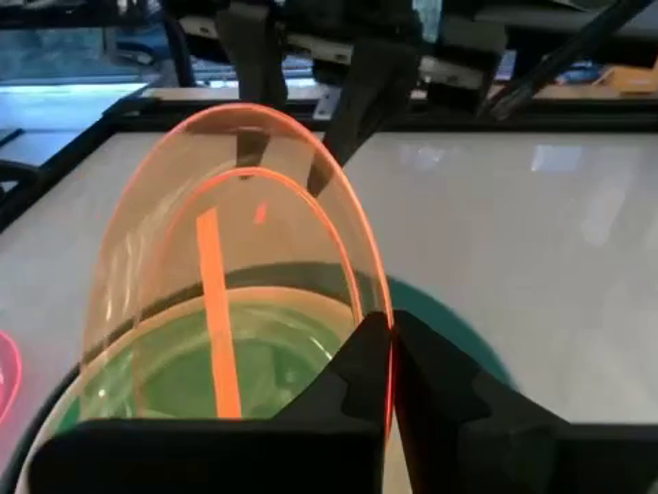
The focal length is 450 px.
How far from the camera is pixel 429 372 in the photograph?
73 millimetres

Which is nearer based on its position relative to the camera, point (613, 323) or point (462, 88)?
point (462, 88)

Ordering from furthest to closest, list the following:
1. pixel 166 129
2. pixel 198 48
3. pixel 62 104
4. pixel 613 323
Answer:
pixel 62 104 > pixel 166 129 > pixel 613 323 > pixel 198 48

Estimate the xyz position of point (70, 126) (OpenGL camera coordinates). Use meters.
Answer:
(-1.627, 0.757, -2.842)

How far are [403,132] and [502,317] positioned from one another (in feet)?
1.018

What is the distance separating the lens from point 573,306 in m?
0.319

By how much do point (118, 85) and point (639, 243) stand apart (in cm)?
337.4

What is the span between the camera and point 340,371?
0.239 ft

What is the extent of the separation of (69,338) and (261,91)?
23.6 cm

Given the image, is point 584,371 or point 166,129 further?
point 166,129

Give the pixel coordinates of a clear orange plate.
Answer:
[230, 235]

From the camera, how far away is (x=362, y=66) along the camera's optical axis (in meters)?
0.219

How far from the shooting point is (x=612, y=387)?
266 mm

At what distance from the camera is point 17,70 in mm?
3174

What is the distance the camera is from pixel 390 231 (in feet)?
1.322

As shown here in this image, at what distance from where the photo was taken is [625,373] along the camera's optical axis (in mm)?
272

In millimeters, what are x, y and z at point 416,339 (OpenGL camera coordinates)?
(17, -18, -87)

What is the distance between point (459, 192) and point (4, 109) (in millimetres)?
3720
